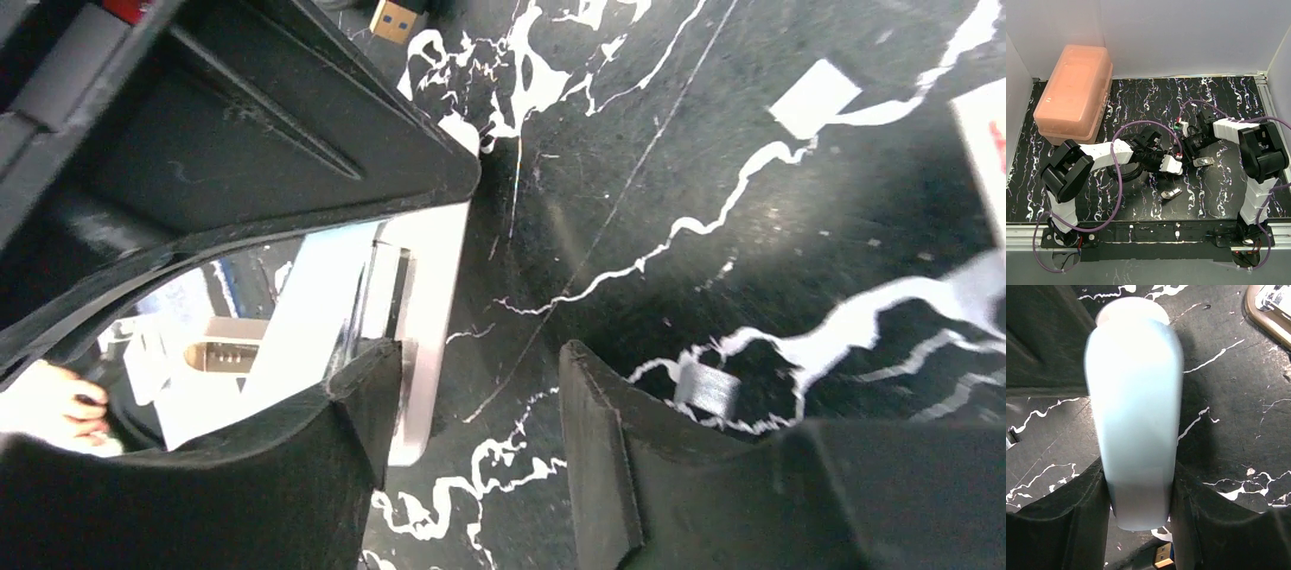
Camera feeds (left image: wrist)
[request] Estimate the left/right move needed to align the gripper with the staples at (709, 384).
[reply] Right by 5.8 centimetres
